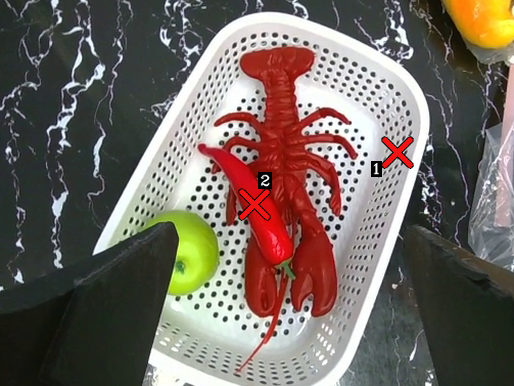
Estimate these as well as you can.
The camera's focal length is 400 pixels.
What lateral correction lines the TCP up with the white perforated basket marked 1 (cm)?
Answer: 11.1 cm to the right
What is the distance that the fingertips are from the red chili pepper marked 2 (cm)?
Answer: 24.2 cm
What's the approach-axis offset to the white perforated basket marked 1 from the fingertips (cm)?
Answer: 22.5 cm
